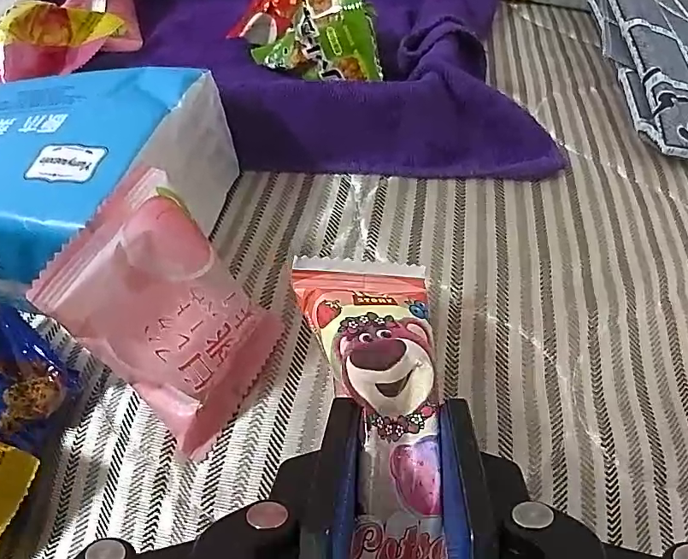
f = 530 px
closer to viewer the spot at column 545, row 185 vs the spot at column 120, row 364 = The spot at column 120, row 364
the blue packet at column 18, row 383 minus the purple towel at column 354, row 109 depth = -5.3 centimetres
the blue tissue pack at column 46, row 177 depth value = 13.9 centimetres
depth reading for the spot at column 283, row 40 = 25.7 centimetres
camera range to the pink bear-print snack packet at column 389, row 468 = 10.7 centimetres
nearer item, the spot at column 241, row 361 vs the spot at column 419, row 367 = The spot at column 419, row 367
